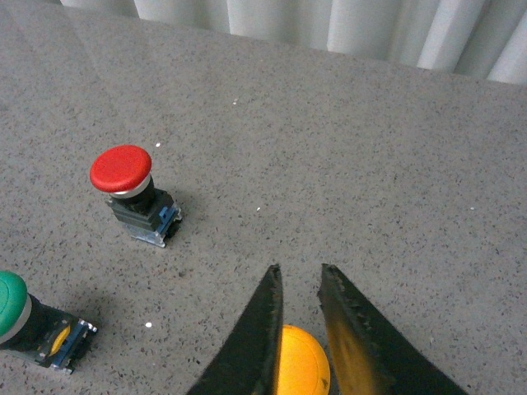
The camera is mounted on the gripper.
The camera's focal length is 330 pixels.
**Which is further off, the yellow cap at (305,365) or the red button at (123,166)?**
The red button.

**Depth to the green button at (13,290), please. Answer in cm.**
Around 16.7 centimetres.

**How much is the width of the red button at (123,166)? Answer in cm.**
Around 3.7 centimetres.

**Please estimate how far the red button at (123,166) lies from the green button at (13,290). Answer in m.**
Around 0.090 metres.

